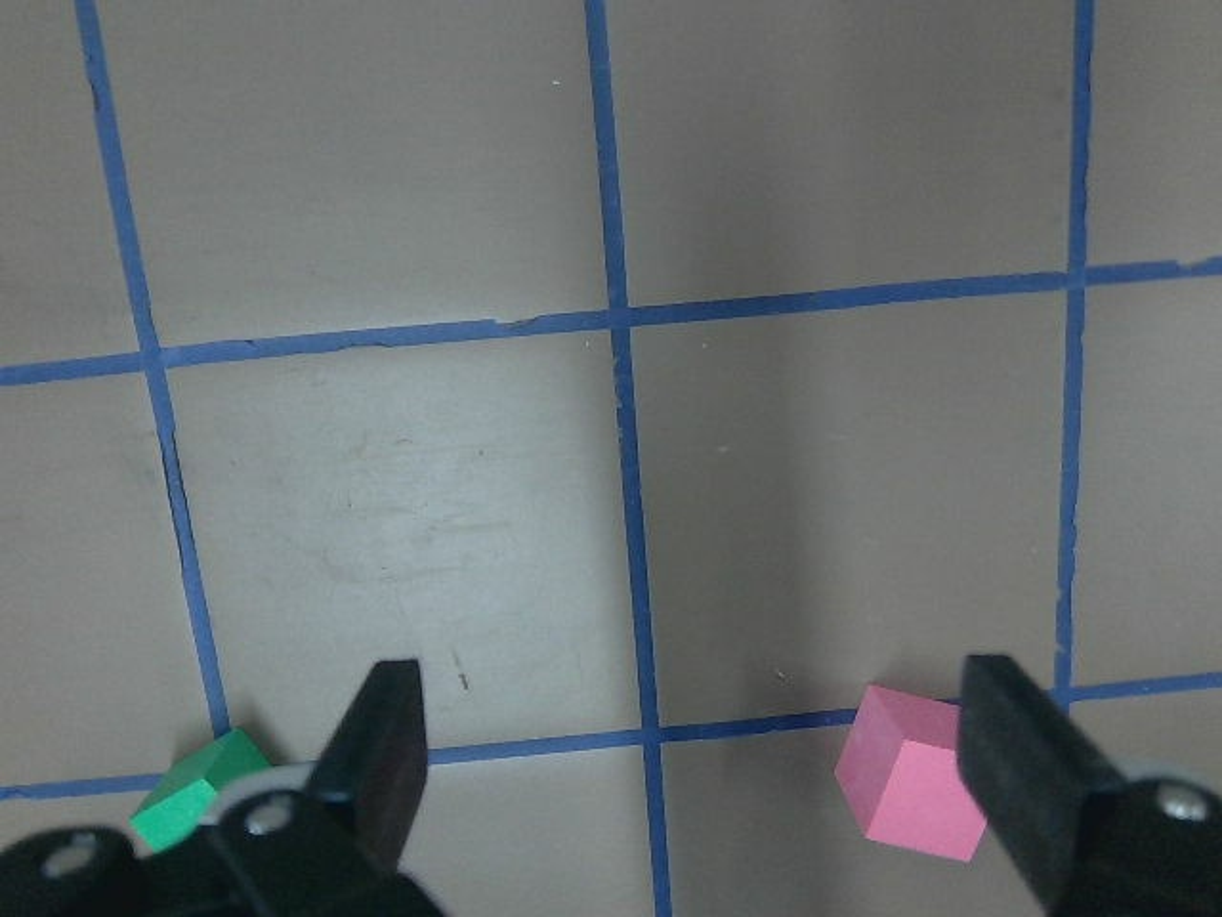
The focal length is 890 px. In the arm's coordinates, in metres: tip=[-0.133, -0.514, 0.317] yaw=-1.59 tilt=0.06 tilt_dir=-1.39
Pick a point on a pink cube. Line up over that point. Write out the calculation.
Pink cube: pixel (898, 772)
Where the gripper would land: (627, 412)
Gap right in the image ≈ 0.133 m
Gap up in the image ≈ -0.180 m
Image right, in the arm's axes = (cos(yaw), sin(yaw)) = (cos(-1.59), sin(-1.59)) = (-0.019, -1.000)
Image up, in the arm's axes = (-sin(yaw), cos(yaw)) = (1.000, -0.019)
Move = gap right · image right + gap up · image up = 0.133 · (-0.019, -1.000) + (-0.180) · (1.000, -0.019) = (-0.183, -0.130) m
Target = tip + move = (-0.133, -0.514) + (-0.183, -0.130) = (-0.316, -0.644) m
Length of the move = √((-0.183)² + (-0.130)²) = 0.224 m
Lined up before the move (within 0.02 m)? 0.224 ≥ 0.02, so no
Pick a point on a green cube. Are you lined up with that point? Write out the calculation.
Green cube: pixel (167, 816)
Where the gripper would land: (627, 412)
Gap right in the image ≈ -0.241 m
Gap up in the image ≈ -0.197 m
Image right, in the arm's axes = (cos(yaw), sin(yaw)) = (cos(-1.59), sin(-1.59)) = (-0.019, -1.000)
Image up, in the arm's axes = (-sin(yaw), cos(yaw)) = (1.000, -0.019)
Move = gap right · image right + gap up · image up = -0.241 · (-0.019, -1.000) + (-0.197) · (1.000, -0.019) = (-0.192, 0.245) m
Target = tip + move = (-0.133, -0.514) + (-0.192, 0.245) = (-0.325, -0.269) m
Length of the move = √((-0.192)² + 0.245²) = 0.311 m
Lined up (within 0.02 m)? 0.311 ≥ 0.02, so no
